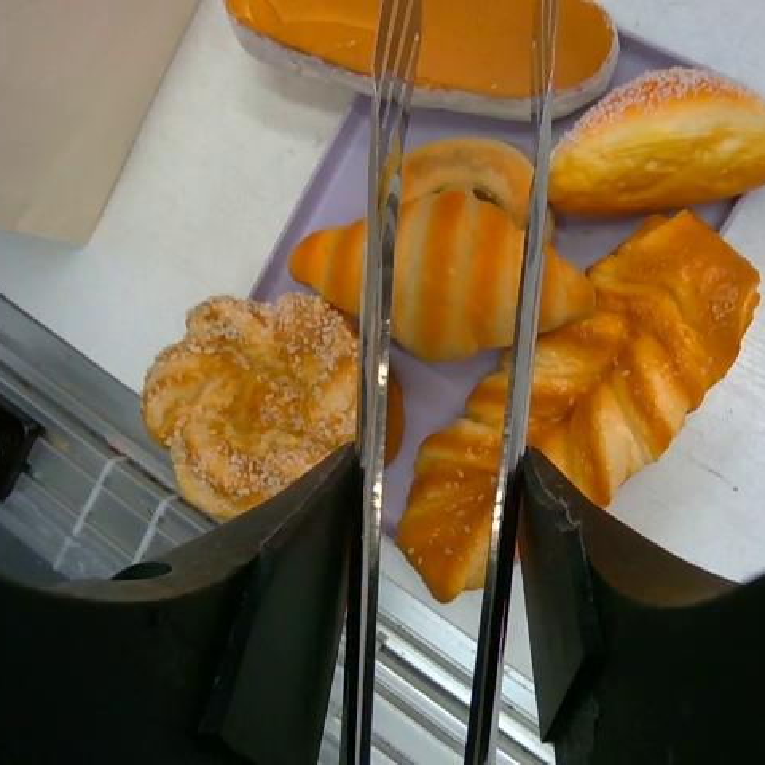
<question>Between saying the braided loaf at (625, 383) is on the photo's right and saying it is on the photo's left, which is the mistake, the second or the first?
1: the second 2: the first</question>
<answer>1</answer>
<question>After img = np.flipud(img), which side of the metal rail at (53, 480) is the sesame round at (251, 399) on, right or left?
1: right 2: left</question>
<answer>1</answer>
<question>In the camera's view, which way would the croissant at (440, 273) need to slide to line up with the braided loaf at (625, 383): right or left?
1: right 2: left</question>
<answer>1</answer>
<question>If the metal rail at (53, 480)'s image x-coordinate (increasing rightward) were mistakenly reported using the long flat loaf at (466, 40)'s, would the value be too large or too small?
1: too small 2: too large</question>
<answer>2</answer>
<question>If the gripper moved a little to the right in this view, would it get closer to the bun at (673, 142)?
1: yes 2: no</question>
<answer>1</answer>
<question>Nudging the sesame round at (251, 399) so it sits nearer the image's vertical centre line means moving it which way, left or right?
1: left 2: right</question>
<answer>2</answer>
